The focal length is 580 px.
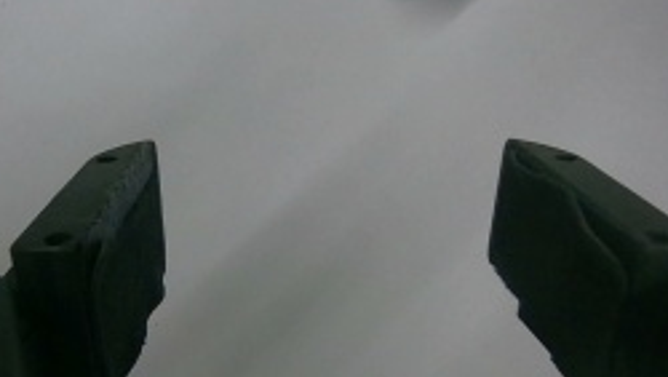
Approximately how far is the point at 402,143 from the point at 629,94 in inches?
2.92

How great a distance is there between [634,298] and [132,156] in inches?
3.11

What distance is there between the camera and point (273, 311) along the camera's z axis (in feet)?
0.520

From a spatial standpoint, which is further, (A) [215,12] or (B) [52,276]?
(A) [215,12]

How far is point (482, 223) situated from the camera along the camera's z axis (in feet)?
0.564

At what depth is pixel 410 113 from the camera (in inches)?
6.98

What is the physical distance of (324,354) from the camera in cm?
15.8

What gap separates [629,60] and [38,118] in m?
0.182

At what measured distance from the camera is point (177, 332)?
0.505ft

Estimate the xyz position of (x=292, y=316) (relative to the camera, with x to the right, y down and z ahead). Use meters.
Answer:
(-0.012, 0.035, 0.159)

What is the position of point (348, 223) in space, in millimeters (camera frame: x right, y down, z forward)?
(4, 10, 167)

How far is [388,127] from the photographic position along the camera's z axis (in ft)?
0.575

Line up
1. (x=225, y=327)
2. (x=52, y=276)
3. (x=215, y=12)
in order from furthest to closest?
(x=215, y=12)
(x=225, y=327)
(x=52, y=276)

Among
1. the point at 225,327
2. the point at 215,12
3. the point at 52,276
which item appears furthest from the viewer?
the point at 215,12

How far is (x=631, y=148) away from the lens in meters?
0.184

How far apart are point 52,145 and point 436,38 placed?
12.0cm

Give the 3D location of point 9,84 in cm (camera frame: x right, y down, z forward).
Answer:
(-9.6, -3.1, 16.4)

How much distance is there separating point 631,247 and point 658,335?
1.2cm

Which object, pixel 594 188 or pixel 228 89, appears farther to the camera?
pixel 228 89

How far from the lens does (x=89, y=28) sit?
0.171 meters

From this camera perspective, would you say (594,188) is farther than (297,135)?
No

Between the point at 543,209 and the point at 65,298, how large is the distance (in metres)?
0.072

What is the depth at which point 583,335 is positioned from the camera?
85 mm
